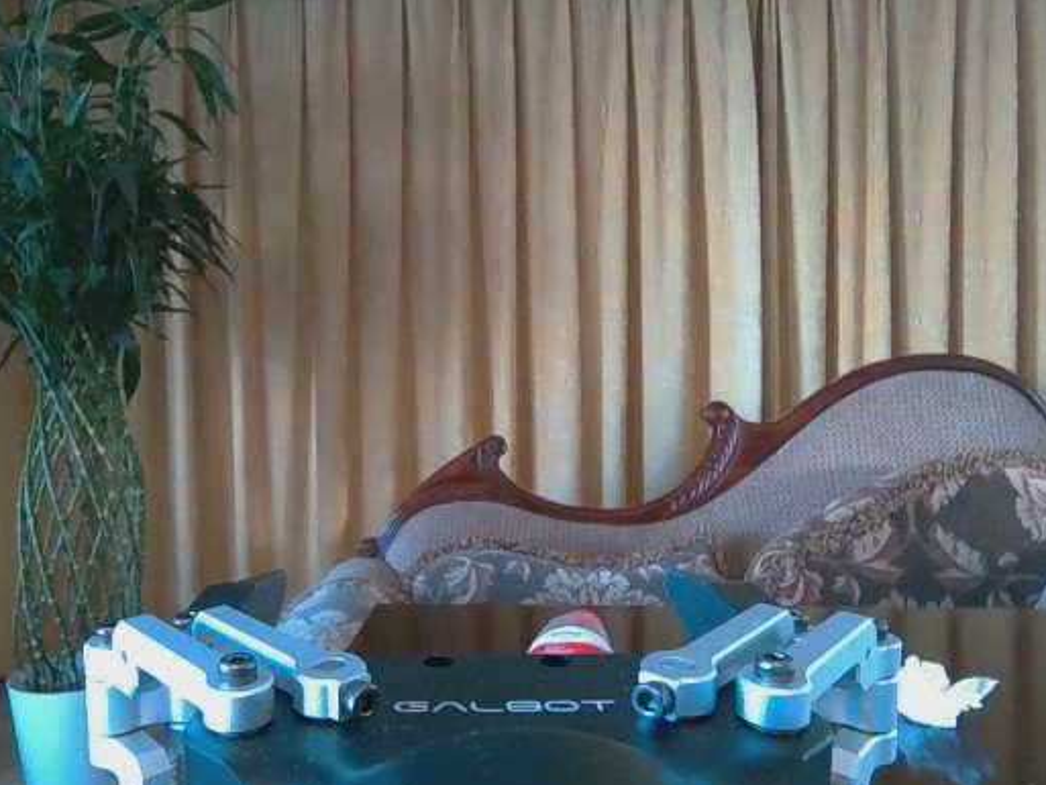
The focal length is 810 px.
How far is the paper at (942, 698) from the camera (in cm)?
58.1
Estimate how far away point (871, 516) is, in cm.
171.0
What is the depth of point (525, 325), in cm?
256.8
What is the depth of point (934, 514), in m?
1.676
